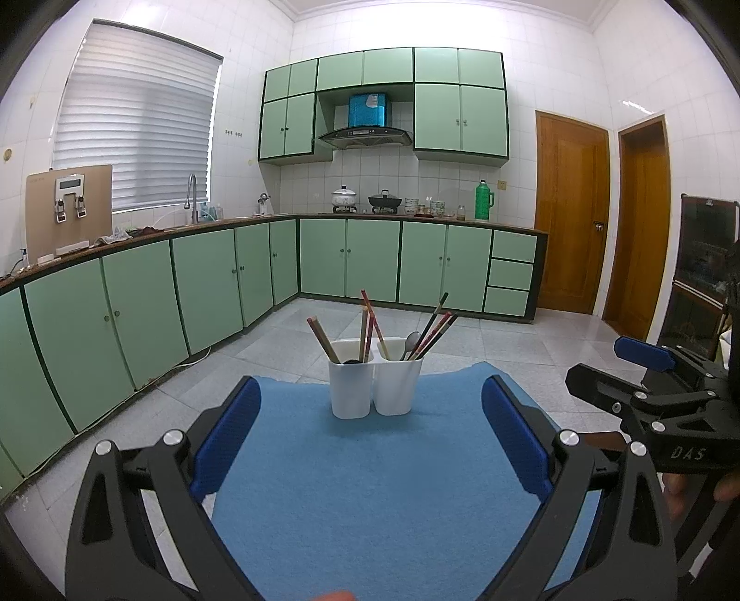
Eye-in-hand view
point x=377, y=103 z distance from camera:
6.9 ft.
depth reading for the blue mat at x=370, y=486:
1.0 ft.
how much farther point x=240, y=144 is than point x=501, y=471:
5.9 ft.
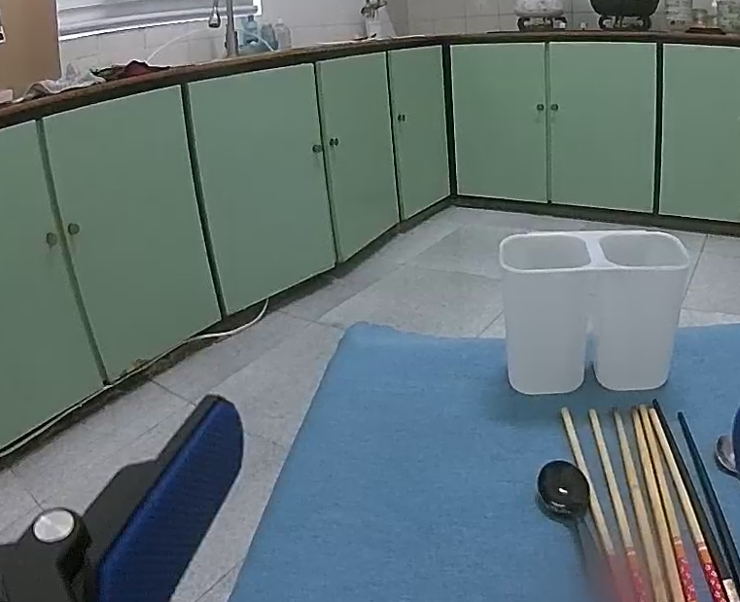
the white two-compartment utensil holder at x=591, y=308 z distance from camera:
1.4 ft.
depth reading for the black spoon at x=565, y=491:
1.2 ft.
